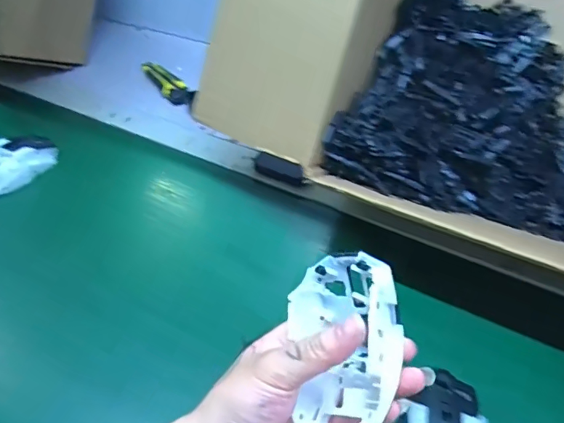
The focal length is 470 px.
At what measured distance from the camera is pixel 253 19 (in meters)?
0.70

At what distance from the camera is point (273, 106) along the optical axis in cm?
78.9

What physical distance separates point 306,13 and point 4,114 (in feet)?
1.59

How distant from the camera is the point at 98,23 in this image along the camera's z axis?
869 millimetres

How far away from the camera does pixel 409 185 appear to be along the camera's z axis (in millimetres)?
428

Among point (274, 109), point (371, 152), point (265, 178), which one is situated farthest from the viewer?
point (274, 109)

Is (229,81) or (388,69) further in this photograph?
(229,81)

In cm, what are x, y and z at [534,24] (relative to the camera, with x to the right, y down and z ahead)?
(27.4, -20.3, 51.1)

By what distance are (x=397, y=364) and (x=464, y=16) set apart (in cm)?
37.5

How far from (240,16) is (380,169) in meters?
0.37

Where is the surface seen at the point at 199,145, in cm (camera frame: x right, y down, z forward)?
(-11.8, -9.6, 67.4)

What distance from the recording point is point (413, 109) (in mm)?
455

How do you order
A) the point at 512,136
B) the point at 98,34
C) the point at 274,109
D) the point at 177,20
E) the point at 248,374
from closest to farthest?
1. the point at 248,374
2. the point at 512,136
3. the point at 274,109
4. the point at 98,34
5. the point at 177,20

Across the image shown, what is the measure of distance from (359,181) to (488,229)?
126mm

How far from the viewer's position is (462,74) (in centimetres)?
47.5

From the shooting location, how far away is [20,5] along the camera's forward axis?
0.71 metres

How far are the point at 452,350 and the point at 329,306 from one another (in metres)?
0.20

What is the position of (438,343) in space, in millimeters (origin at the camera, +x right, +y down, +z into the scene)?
(150, 127, 458)

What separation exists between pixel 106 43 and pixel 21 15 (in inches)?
6.85

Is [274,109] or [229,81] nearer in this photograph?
[229,81]

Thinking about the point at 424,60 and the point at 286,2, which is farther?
the point at 286,2

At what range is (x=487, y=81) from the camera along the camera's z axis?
1.579 feet

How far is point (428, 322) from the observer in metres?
0.46
